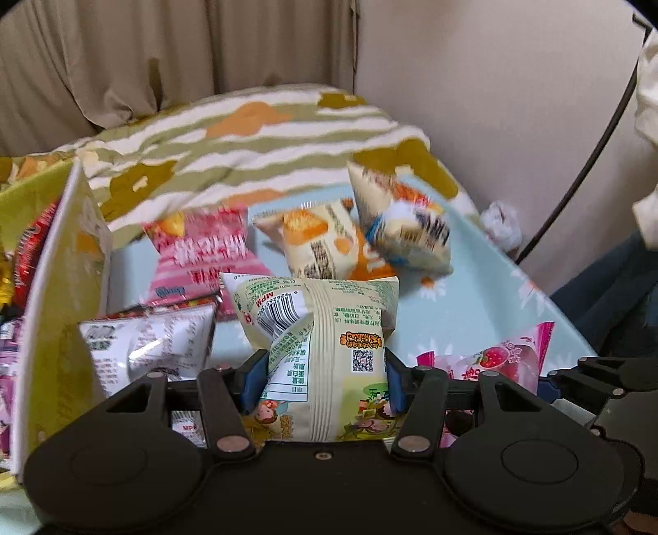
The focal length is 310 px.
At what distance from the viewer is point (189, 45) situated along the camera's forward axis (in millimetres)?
861

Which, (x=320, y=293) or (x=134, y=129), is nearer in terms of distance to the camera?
(x=320, y=293)

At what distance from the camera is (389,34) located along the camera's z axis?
889mm

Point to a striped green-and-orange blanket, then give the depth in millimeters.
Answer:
[255,136], 799 millimeters

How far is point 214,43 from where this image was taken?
94.0 centimetres

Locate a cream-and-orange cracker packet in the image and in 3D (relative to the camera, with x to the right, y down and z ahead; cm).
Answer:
(325, 243), at (0.1, -3.5, 24.8)

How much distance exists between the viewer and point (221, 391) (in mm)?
86

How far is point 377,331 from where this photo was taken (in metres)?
0.13

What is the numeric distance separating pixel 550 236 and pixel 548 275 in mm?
117

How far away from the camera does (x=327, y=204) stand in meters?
0.28

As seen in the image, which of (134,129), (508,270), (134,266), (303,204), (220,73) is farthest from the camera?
(220,73)

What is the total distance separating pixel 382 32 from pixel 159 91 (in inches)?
37.25

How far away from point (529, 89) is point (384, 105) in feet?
2.33

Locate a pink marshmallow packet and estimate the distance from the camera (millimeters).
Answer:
[202,255], 232 millimeters

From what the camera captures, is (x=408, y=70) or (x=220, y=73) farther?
(x=220, y=73)

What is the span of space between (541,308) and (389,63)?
119.2 cm

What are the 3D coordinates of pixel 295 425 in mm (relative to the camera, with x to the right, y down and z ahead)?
(-11, 53, 109)

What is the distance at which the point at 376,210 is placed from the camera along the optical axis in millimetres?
273

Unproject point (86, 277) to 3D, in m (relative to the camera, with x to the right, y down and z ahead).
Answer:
(-0.209, -0.007, 0.211)

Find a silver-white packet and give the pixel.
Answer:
[152,346]

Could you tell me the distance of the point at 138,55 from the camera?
2.494 feet
